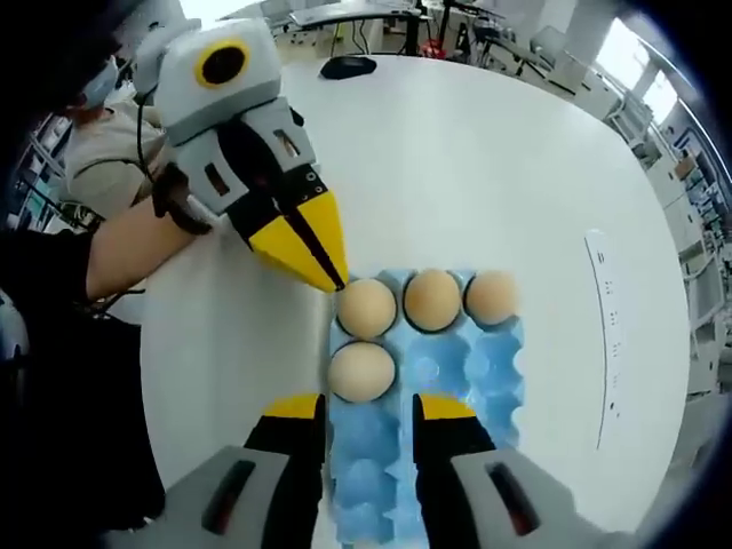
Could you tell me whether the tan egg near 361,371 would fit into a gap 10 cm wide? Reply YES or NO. YES
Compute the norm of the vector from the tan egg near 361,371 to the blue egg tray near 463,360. The 3D distance between the tan egg near 361,371 and the blue egg tray near 463,360 comes to 7.4 cm.
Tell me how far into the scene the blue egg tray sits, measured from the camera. In this image, the depth of the blue egg tray is roughly 15.7 cm.
